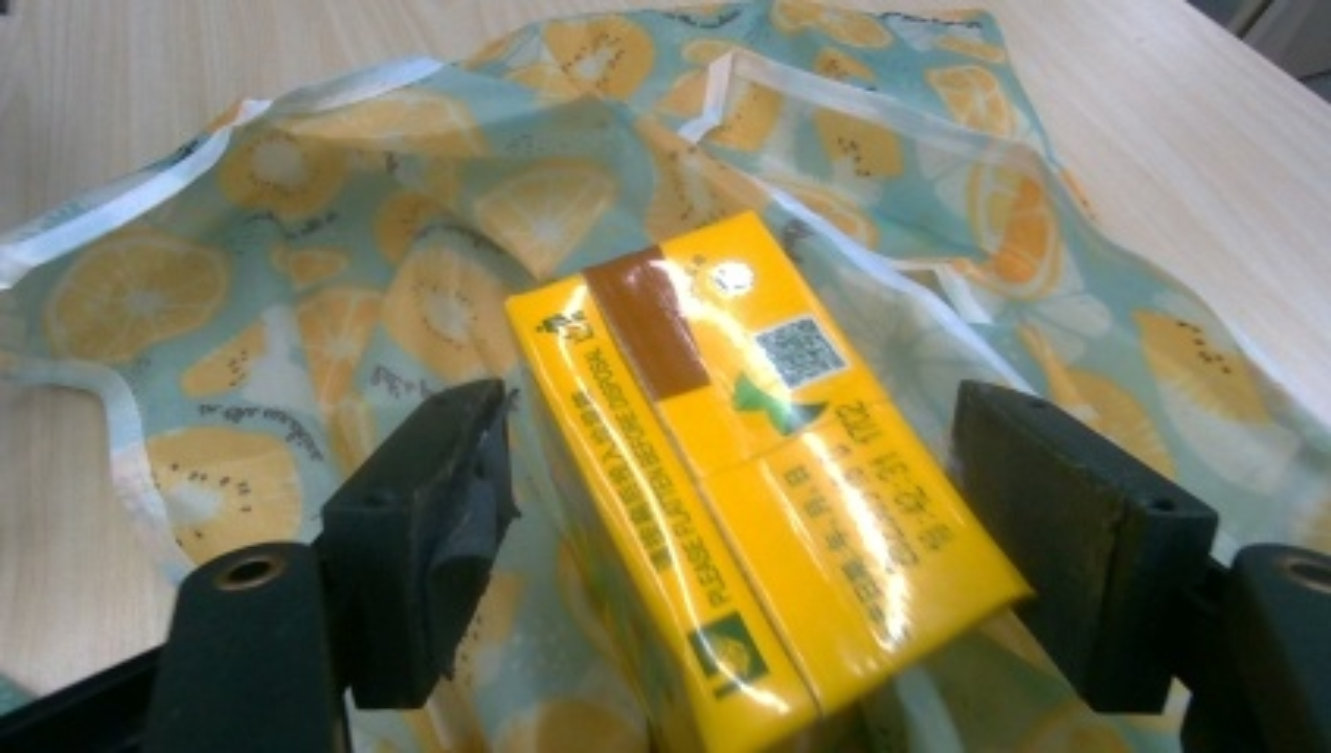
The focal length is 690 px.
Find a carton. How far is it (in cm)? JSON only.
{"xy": [789, 556], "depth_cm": 7.5}
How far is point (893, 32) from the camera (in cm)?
28.3
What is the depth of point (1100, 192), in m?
0.27
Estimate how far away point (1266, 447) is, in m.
0.13
